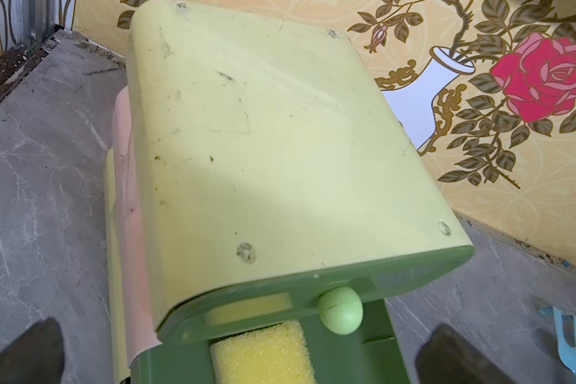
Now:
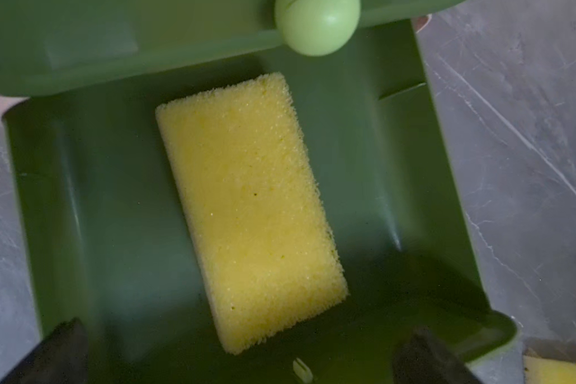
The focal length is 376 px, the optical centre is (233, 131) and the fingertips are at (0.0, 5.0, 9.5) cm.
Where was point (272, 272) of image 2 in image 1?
out of view
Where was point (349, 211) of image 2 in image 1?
out of view
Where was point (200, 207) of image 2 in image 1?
out of view
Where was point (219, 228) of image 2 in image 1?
out of view
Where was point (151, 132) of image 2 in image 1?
[207, 362]
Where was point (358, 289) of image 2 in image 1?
out of view
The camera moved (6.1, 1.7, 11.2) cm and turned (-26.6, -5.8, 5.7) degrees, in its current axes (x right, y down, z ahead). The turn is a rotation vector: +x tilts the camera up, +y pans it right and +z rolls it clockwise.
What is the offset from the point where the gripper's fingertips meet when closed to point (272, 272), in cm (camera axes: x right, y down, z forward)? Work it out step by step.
Match in image 1: out of view, so can't triangulate
Estimated depth: about 18.5 cm
Right of the camera: about 1.9 cm
Down from the camera: about 6.5 cm
From the fingertips = (right, down, depth) - fingertips = (1.9, 6.5, 18.5) - (0.0, 5.0, 9.5) = (1.9, 1.5, 9.0) cm
Between the fingers? no
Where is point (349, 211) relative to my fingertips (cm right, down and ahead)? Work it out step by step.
Match in image 1: out of view, so can't triangulate
Estimated depth: about 21.9 cm
Right of the camera: about 6.7 cm
Down from the camera: about 4.3 cm
From the fingertips = (right, down, depth) - fingertips = (6.7, 4.3, 21.9) - (0.0, 5.0, 9.5) = (6.7, -0.7, 12.4) cm
Between the fingers? no
